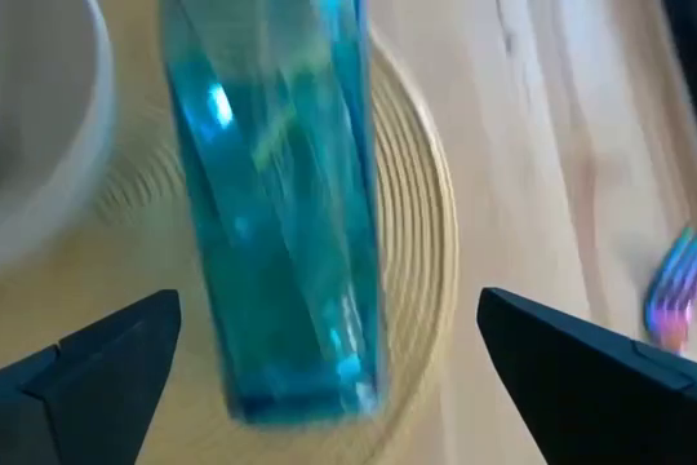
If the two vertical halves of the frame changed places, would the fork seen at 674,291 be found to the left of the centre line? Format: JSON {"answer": "yes"}
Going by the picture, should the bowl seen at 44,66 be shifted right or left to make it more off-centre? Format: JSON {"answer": "left"}
